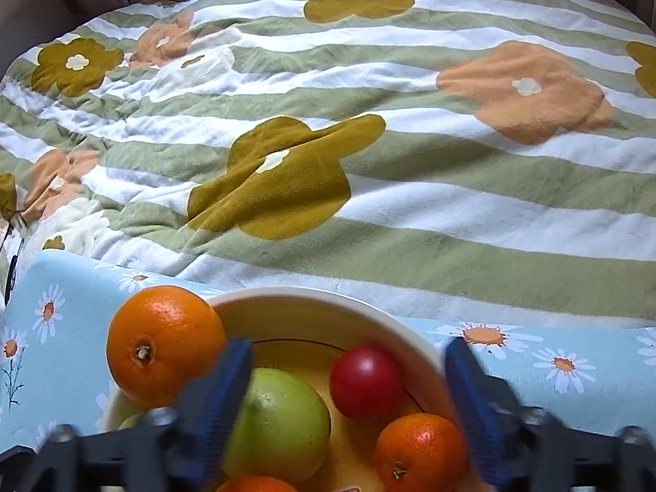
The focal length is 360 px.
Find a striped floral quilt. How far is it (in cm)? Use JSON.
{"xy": [477, 145], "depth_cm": 43.7}
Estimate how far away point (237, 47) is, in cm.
68.8
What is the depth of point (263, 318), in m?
0.173
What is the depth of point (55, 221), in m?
0.560
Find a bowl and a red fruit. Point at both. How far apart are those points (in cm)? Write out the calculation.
Bowl: pixel (296, 327), depth ≈ 17.4 cm
Red fruit: pixel (365, 386), depth ≈ 14.4 cm
Offset in the image plane ≈ 3.7 cm
Depth offset = 17.4 − 14.4 = 3.0 cm
Total distance = √(offset in the image plane² + depth offset²) = √(3.7² + 3.0²) = 4.8 cm
